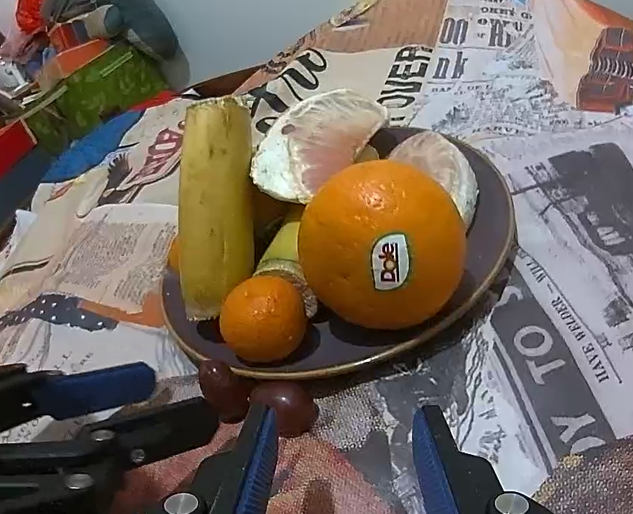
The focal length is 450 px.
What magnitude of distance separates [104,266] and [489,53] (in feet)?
1.430

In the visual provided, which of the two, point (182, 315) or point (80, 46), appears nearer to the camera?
point (182, 315)

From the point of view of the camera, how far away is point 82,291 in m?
0.279

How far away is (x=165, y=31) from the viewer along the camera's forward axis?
148.5 cm

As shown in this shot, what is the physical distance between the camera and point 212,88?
3.318 ft

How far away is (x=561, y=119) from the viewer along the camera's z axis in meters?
0.307

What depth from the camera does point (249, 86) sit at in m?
0.653

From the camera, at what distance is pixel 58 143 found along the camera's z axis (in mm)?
1483

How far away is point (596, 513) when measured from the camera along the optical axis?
0.351 feet

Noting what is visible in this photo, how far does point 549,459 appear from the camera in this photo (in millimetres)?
126

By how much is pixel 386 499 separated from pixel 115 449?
3.50 inches

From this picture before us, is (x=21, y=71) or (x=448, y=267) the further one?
(x=21, y=71)

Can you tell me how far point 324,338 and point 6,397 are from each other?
141mm

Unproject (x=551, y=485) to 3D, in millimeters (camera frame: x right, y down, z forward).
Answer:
(77, 73, 120)

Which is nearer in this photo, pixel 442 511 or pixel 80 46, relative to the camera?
pixel 442 511

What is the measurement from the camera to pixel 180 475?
0.163 m

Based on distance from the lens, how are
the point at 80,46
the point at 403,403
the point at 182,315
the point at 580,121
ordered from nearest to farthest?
the point at 403,403, the point at 182,315, the point at 580,121, the point at 80,46

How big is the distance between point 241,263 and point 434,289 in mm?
91

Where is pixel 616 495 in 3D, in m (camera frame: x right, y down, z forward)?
(0.099, 0.076, 0.109)

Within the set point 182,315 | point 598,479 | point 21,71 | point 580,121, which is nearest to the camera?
point 598,479

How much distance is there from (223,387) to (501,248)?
132mm

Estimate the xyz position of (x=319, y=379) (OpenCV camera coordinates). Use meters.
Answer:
(0.001, 0.051, 0.183)

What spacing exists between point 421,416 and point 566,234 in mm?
140
